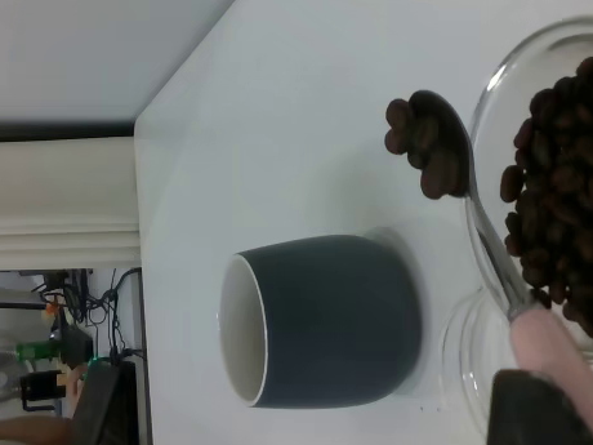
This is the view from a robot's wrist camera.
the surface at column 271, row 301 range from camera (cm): 37.7
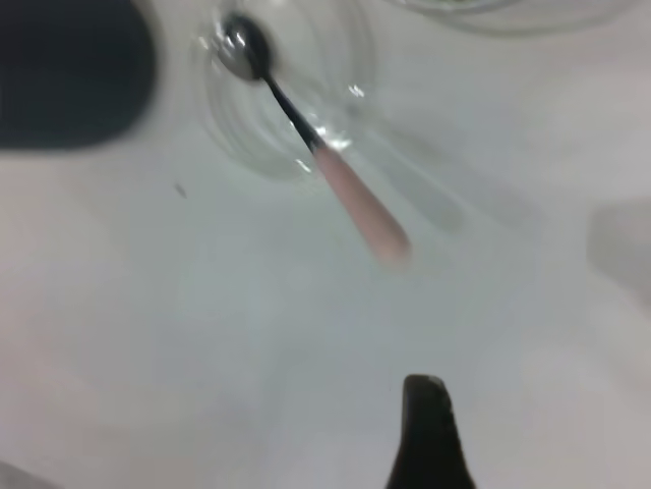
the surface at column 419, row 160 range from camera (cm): 25.9
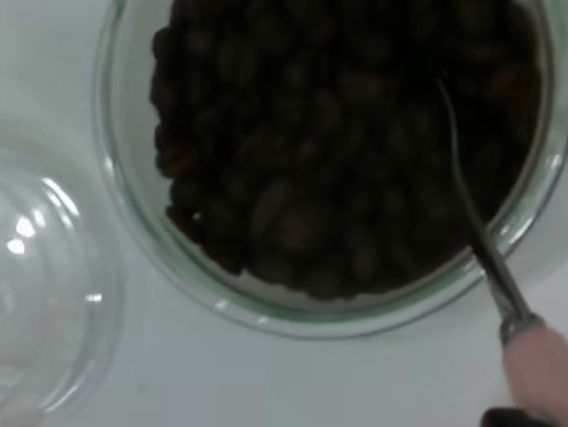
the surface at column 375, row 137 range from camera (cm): 18.8
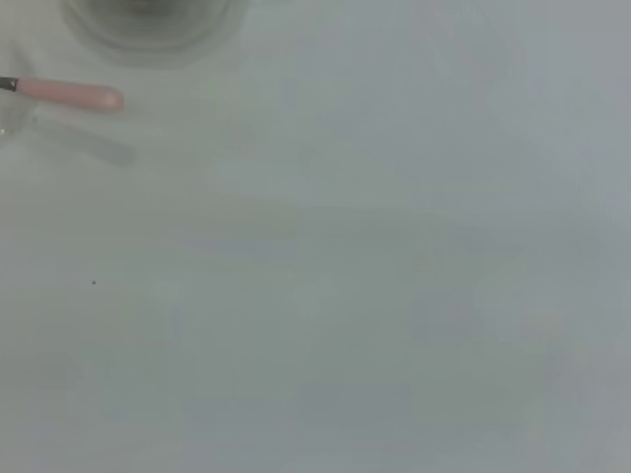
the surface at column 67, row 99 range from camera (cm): 56.2
